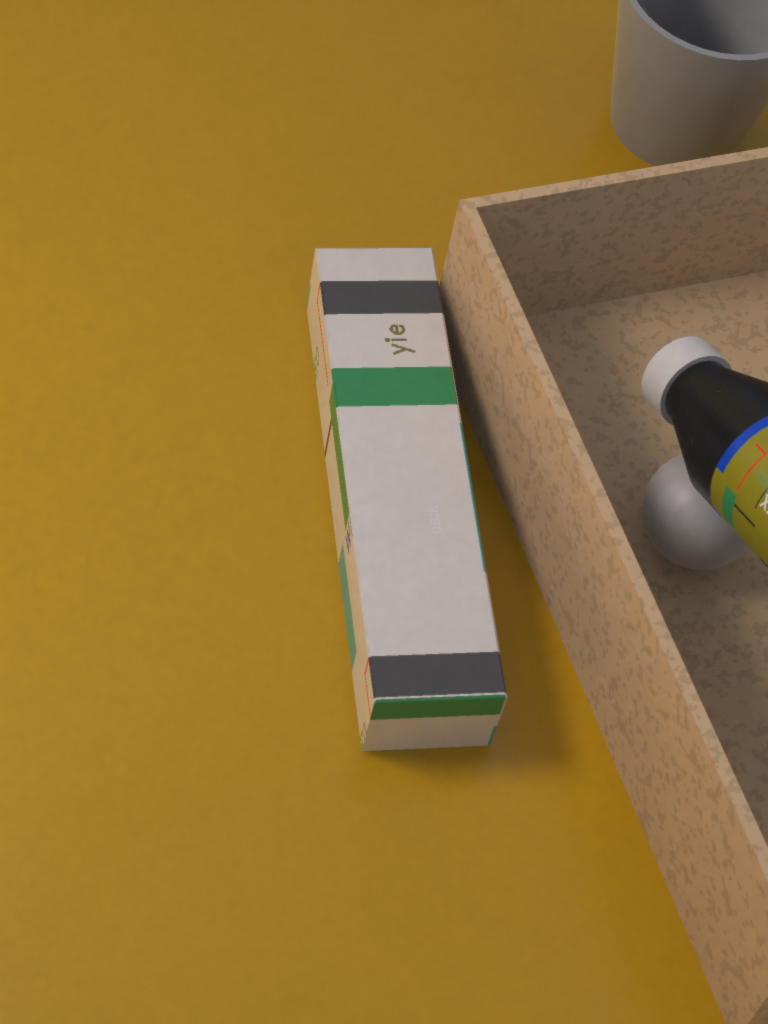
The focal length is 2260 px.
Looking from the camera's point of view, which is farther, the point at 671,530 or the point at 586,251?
the point at 586,251

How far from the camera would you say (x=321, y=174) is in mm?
916

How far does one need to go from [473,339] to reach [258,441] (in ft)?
0.289

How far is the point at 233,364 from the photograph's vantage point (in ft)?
2.811

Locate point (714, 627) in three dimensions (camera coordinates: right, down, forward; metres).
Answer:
(0.119, 0.042, 0.815)

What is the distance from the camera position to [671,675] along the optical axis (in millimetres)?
718

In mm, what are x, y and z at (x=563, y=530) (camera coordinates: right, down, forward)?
(62, 6, 784)

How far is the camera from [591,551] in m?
0.763

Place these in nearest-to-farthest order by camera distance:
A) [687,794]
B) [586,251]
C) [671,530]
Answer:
[687,794] < [671,530] < [586,251]

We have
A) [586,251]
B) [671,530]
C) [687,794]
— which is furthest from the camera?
[586,251]

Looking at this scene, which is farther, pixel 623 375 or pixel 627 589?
pixel 623 375

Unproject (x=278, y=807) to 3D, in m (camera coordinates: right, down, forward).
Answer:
(-0.035, 0.099, 0.756)

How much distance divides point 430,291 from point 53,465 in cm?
15.4

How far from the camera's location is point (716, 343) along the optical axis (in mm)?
889

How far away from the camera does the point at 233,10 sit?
0.962m

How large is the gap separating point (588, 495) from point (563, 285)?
146 millimetres

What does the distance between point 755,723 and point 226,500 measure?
0.673ft

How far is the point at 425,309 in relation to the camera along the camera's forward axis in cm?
83.8

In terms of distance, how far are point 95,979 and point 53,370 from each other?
0.791ft

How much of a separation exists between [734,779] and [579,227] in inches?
9.58

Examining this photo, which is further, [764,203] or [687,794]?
[764,203]

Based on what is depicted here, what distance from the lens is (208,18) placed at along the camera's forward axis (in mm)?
957

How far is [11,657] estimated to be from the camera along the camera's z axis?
0.774 m
